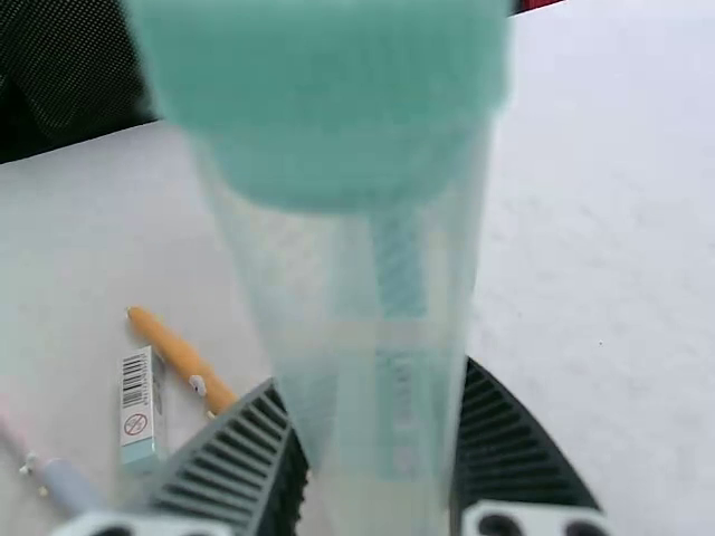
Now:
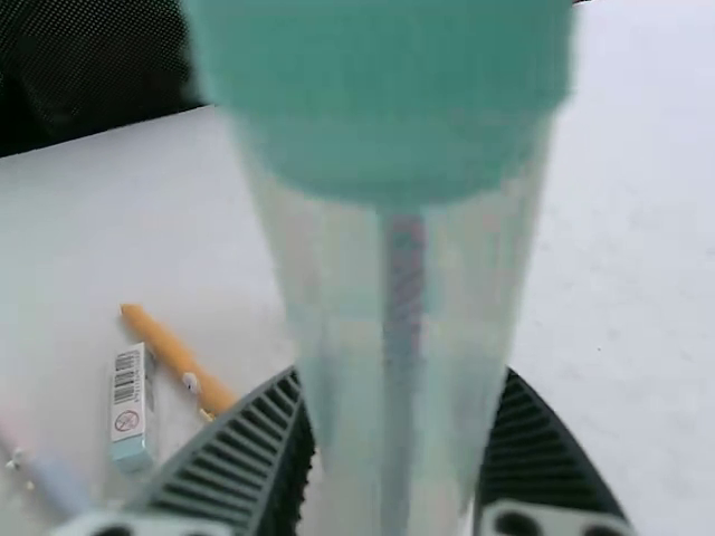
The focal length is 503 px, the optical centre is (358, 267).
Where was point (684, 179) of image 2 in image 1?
[683, 172]
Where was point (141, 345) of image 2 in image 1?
[148, 349]
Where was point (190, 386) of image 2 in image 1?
[197, 389]
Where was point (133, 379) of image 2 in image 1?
[141, 382]
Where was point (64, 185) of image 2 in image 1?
[67, 191]
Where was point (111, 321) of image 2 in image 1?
[118, 325]
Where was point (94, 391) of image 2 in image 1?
[103, 395]
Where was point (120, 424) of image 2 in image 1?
[129, 428]
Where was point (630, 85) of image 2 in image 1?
[629, 78]
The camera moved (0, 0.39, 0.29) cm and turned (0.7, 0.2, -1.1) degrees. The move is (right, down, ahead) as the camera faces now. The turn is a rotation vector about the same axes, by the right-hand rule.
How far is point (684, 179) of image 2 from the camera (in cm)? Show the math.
In image 1: (683, 172)
Lens distortion: small
Without the rotation = (683, 172) rotated by (-0.7, -0.2, 1.1) degrees = (682, 185)
Shift in y = 185 - 179 = 6 px, too small to triangulate
Estimated depth ≈ 35.4 cm
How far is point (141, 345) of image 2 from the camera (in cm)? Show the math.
In image 1: (148, 349)
Lens distortion: small
Without the rotation = (148, 349) rotated by (-0.7, -0.2, 1.1) degrees = (144, 351)
Shift in y = 351 - 345 = 6 px, too small to triangulate
Estimated depth ≈ 26.1 cm
